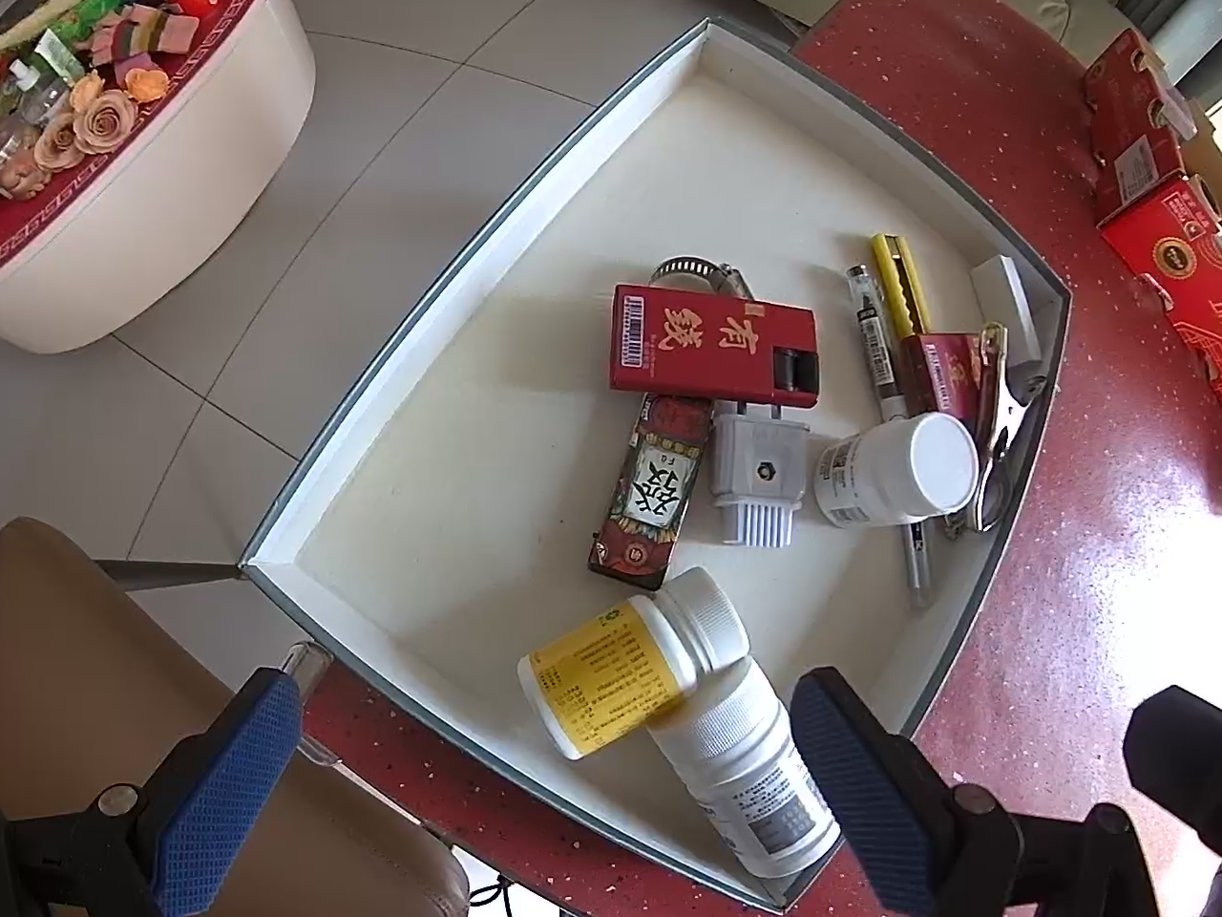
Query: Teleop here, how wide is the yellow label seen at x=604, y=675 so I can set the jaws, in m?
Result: 0.03 m.
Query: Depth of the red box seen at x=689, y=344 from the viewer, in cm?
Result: 17 cm.
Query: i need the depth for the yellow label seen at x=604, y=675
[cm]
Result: 15 cm.
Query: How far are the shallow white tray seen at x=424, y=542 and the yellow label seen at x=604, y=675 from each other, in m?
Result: 0.08 m.
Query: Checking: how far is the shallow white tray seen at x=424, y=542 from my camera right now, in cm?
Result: 19 cm.
